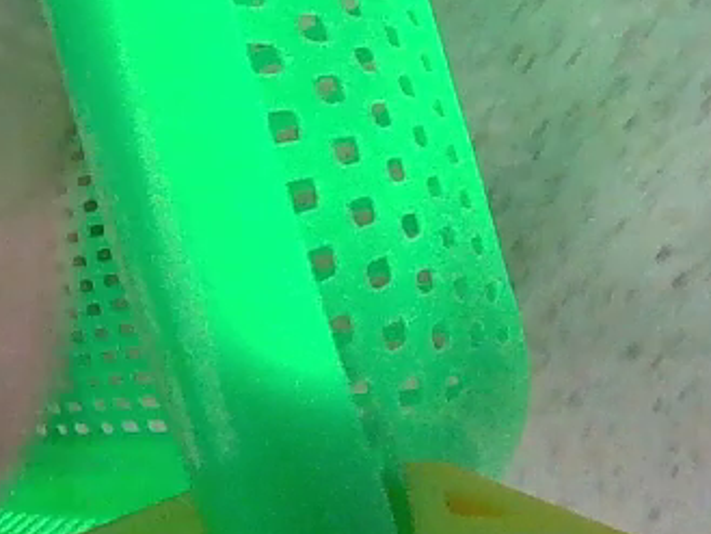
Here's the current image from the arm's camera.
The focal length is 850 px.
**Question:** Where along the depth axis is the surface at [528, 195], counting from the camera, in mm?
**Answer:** 170 millimetres

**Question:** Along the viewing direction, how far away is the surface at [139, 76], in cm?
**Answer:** 5.7 centimetres

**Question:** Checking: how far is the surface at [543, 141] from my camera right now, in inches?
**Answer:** 6.5 inches

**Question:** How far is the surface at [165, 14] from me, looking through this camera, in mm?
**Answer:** 59 millimetres

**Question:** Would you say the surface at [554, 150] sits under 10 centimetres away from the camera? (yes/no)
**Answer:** No

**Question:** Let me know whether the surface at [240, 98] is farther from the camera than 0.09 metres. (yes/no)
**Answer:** No

